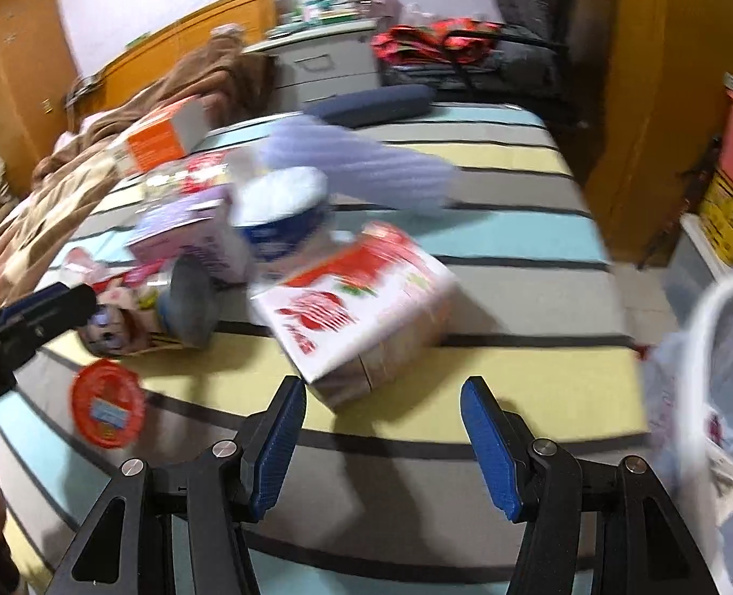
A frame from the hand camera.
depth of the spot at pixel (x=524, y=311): 15.1cm.
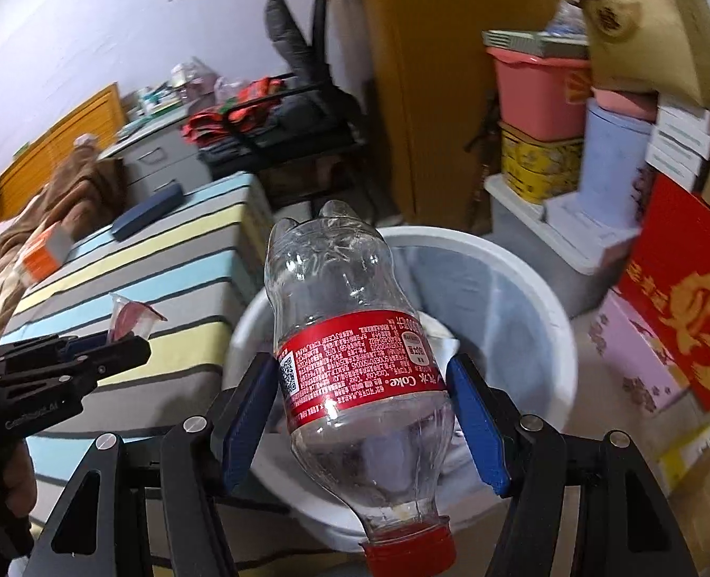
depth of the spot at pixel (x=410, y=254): 29.3cm.
